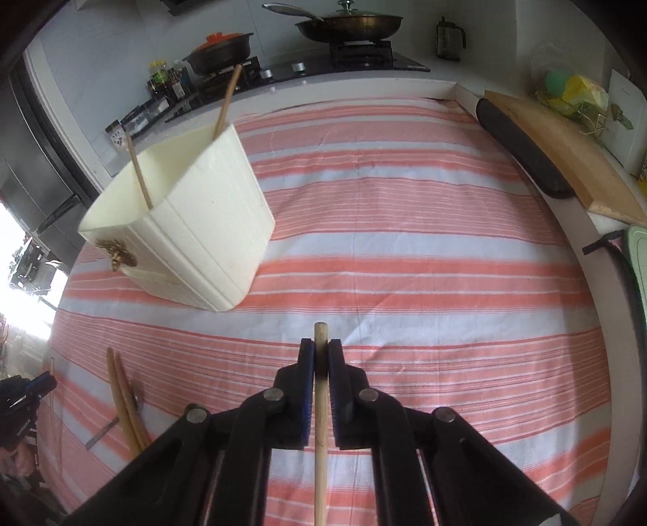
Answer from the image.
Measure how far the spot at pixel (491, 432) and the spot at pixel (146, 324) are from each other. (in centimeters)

34.7 cm.

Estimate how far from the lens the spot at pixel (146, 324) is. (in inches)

9.1 in.

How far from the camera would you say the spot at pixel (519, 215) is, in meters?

0.213 m.

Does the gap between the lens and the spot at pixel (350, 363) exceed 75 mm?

Yep.

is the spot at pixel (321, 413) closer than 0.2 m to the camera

Yep.

